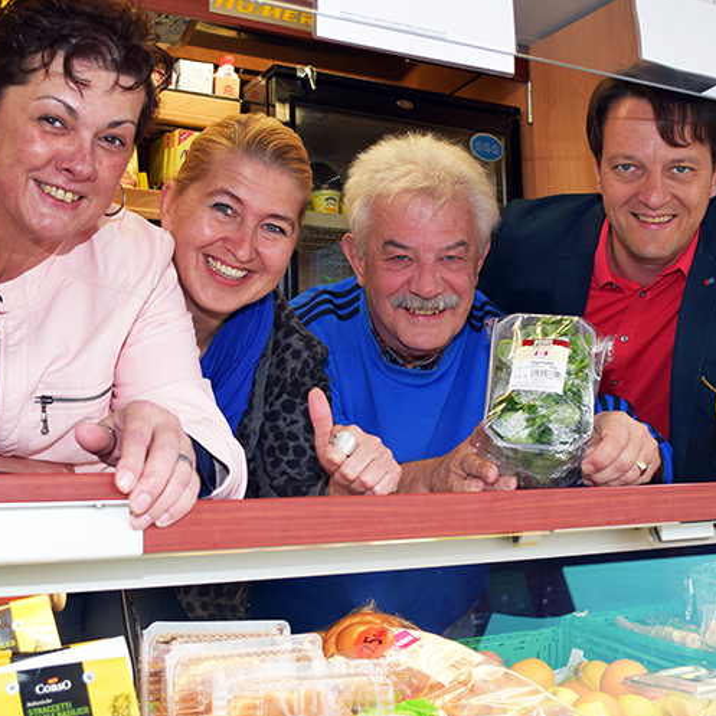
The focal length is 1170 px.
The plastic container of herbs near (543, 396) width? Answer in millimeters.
approx. 111 mm

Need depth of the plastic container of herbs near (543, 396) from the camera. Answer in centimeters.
approx. 123.8 cm

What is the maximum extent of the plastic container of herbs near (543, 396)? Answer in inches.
approx. 7.3 in

